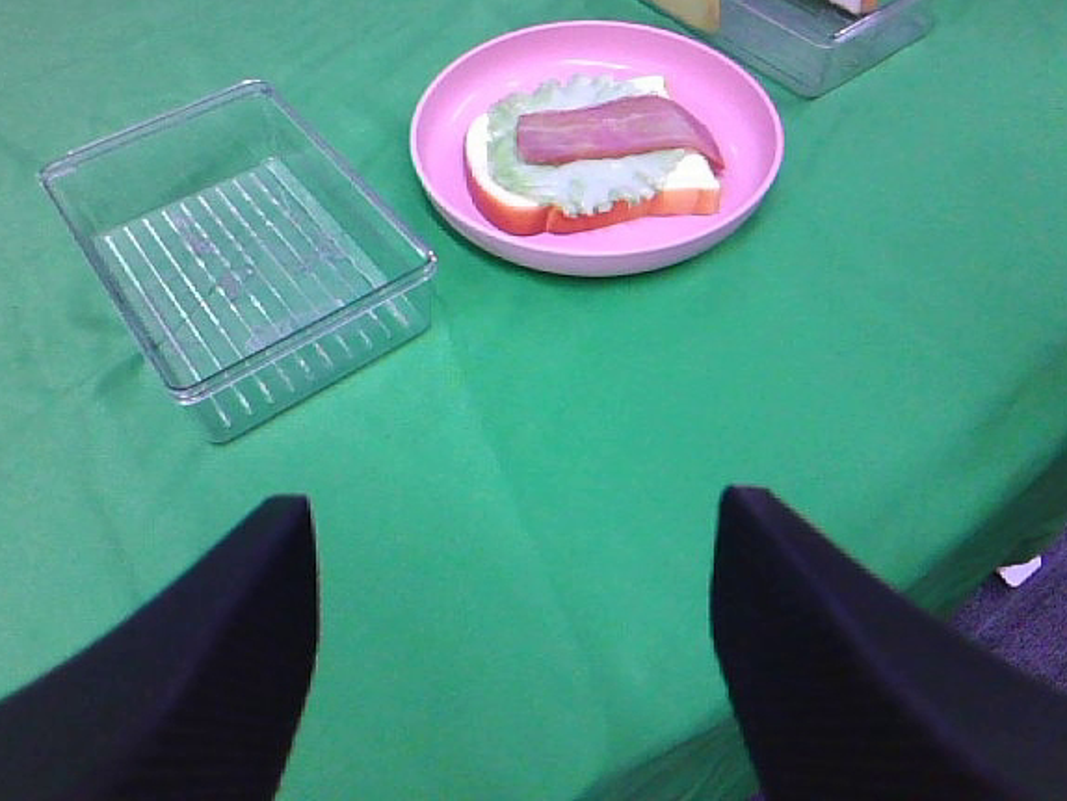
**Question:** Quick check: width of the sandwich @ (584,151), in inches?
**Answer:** 5.6

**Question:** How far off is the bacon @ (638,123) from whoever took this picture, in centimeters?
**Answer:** 51.7

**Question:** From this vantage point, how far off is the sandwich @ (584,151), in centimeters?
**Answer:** 51.0

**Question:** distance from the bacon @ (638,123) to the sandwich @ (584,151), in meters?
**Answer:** 0.036

